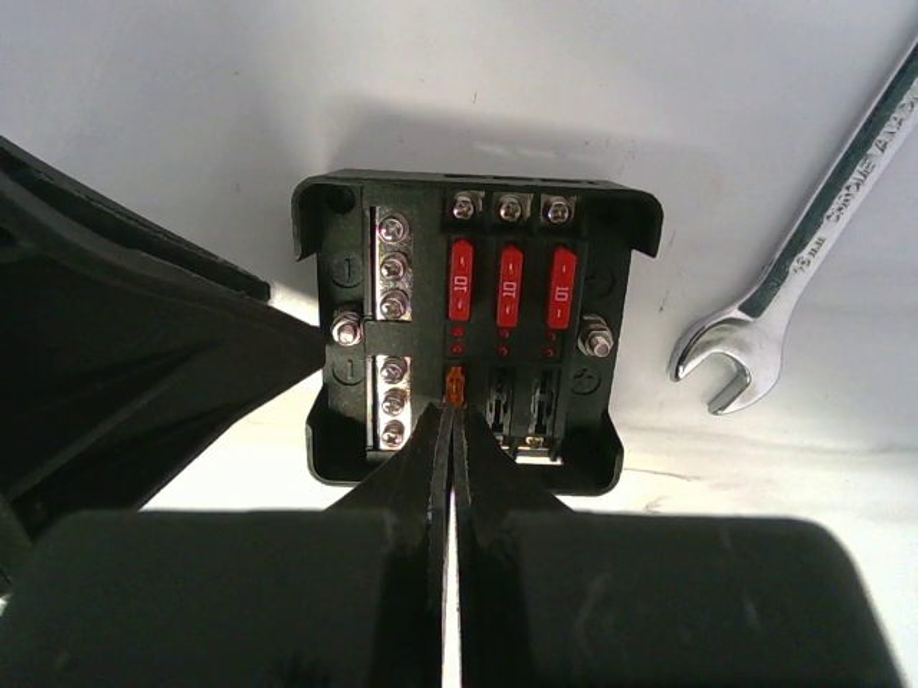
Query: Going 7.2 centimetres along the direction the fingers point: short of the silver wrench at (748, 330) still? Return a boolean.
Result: false
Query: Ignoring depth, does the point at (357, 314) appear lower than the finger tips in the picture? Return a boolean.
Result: False.
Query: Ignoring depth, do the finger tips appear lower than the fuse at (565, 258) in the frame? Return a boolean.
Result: True.
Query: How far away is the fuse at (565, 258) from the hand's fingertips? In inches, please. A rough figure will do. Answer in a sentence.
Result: Distance from the claw tips to the fuse at (565, 258) is estimated at 2 inches.
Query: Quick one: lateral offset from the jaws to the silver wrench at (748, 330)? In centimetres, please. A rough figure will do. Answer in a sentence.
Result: The side-to-side move that centers the gripper on the silver wrench at (748, 330) is 9 centimetres right.
